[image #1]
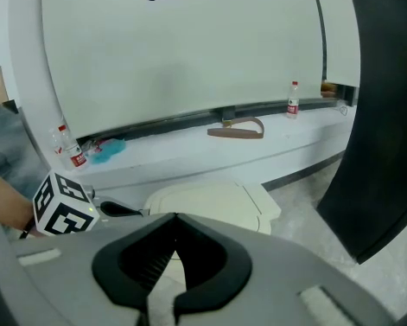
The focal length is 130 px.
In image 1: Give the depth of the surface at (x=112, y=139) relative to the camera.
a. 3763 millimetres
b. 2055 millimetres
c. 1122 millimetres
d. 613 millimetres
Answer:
d
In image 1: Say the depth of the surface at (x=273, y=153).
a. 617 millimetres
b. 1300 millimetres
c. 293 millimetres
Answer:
a
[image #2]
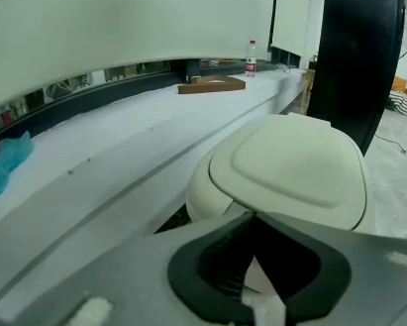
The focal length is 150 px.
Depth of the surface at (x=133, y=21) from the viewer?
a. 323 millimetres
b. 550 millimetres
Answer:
a
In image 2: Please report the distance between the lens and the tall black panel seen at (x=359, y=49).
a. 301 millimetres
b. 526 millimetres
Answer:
a
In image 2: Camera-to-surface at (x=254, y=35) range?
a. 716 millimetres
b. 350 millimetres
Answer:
a
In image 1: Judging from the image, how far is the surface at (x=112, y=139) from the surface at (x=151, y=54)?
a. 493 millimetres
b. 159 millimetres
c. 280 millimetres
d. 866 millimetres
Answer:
a
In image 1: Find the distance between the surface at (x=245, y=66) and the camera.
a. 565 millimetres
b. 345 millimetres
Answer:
a
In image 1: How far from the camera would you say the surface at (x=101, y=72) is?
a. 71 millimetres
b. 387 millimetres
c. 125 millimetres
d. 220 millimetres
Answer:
b
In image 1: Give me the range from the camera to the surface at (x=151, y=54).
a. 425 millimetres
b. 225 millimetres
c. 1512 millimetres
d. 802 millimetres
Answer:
a
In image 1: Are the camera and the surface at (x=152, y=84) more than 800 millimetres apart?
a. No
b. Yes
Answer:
a
